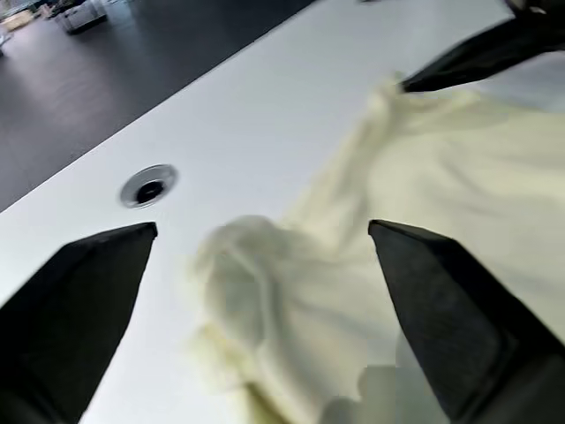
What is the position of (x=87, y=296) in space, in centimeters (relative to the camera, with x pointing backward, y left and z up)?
(-6.5, 4.8, -1.7)

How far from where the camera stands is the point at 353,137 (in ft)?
0.86

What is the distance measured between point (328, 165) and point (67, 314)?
223 millimetres

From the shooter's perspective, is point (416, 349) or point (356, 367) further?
point (356, 367)

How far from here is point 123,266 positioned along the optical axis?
0.08 meters

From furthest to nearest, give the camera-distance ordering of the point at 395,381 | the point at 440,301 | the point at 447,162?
the point at 447,162, the point at 395,381, the point at 440,301

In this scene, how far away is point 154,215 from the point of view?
259 mm

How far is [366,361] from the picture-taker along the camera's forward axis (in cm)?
14.5

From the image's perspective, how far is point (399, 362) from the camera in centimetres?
14.2

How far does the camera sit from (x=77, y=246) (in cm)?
6.8

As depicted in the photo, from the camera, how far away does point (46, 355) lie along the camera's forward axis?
0.05m

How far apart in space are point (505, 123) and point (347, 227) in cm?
17.4

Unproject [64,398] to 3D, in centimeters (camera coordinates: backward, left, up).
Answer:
(-5.5, 4.6, -3.6)

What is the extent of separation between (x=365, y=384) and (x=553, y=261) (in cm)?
13.1

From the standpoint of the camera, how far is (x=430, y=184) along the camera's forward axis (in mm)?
210

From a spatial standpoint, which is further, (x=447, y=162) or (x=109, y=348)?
(x=447, y=162)

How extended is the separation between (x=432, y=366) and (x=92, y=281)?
0.09 m

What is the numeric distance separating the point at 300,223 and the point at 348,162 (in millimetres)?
77

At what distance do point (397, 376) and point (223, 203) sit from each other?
0.620ft

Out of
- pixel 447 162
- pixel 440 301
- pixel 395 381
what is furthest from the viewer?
pixel 447 162

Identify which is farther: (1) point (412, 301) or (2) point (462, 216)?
(2) point (462, 216)

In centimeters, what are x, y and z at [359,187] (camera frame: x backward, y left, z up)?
(-22.5, -6.2, 3.2)

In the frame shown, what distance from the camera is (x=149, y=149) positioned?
1.094ft
